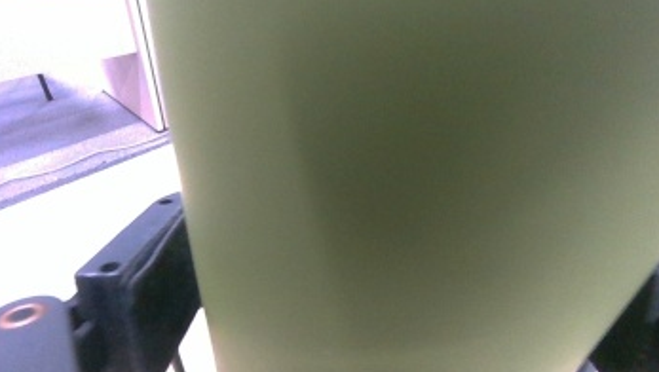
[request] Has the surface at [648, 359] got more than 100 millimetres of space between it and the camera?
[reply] no
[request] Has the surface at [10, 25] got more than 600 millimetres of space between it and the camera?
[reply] yes
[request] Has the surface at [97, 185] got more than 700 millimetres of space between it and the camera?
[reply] no
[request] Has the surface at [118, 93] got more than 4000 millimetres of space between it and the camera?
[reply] no
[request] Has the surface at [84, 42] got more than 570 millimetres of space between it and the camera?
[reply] yes
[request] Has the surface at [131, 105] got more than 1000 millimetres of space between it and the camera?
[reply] yes
